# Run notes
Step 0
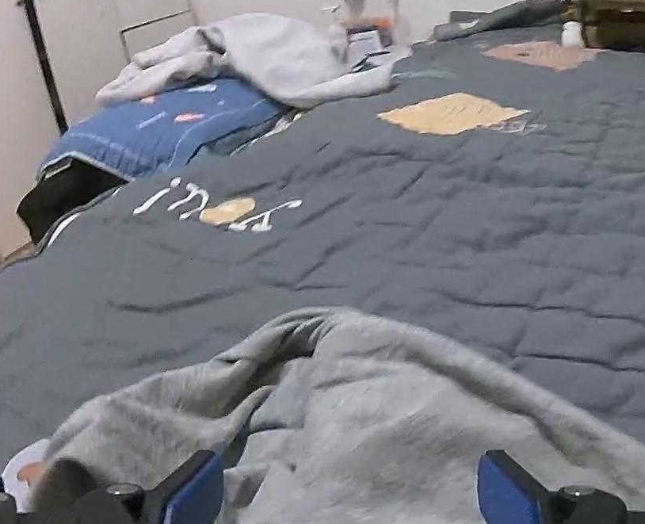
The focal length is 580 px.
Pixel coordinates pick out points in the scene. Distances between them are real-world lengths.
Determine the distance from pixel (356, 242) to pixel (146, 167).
55.4 centimetres
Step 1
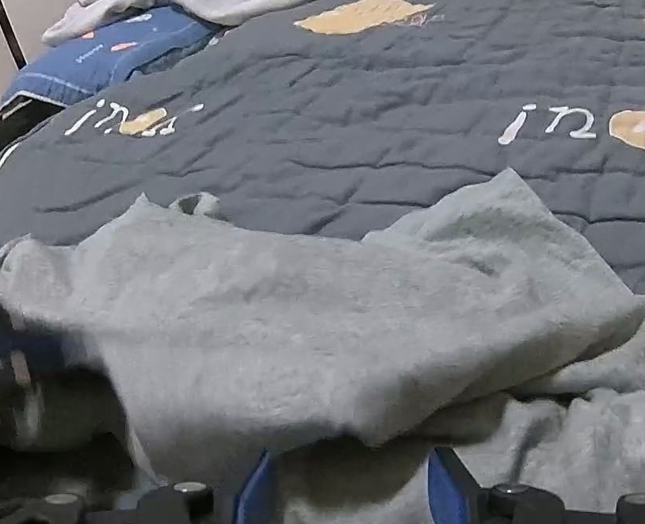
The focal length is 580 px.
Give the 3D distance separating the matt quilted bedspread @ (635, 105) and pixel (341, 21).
54.0 centimetres
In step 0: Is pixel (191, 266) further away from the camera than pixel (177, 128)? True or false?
false
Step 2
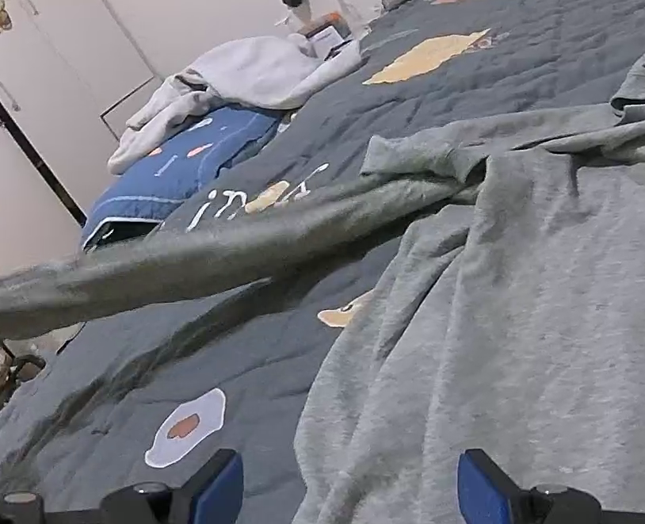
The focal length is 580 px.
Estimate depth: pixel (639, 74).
38.0 centimetres
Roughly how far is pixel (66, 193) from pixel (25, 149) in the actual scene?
23.2 centimetres
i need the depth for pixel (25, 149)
193.9 centimetres
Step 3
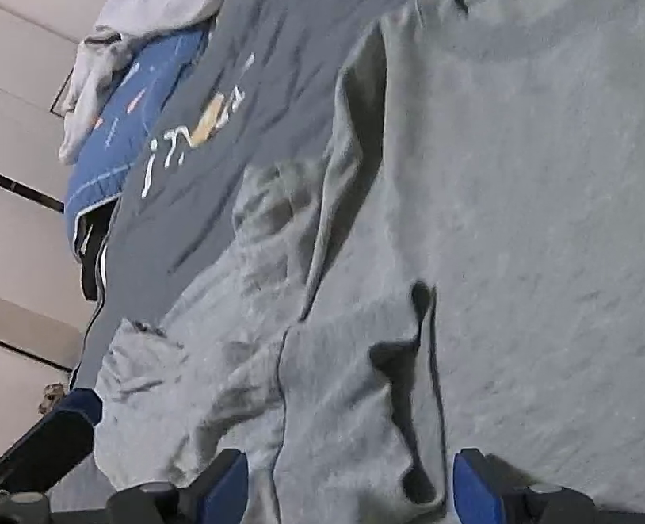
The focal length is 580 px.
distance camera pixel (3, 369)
202.7 centimetres
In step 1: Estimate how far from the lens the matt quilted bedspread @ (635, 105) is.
44.8 centimetres
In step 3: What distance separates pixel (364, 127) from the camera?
26.9 centimetres
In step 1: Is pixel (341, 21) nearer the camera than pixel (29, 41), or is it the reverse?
pixel (341, 21)
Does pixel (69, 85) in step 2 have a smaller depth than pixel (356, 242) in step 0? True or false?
false
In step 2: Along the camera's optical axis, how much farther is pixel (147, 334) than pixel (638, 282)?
31.1 centimetres
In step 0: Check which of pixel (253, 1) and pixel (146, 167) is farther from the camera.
pixel (253, 1)
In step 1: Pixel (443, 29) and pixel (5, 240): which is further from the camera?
pixel (443, 29)
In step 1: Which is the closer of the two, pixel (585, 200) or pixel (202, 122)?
pixel (585, 200)
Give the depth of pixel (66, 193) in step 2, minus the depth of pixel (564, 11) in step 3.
185.4 centimetres
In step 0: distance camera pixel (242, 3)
224.0 centimetres
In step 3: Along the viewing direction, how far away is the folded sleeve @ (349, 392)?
19.5 centimetres
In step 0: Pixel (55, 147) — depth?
106.3 centimetres
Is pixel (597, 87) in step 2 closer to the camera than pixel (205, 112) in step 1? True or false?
true
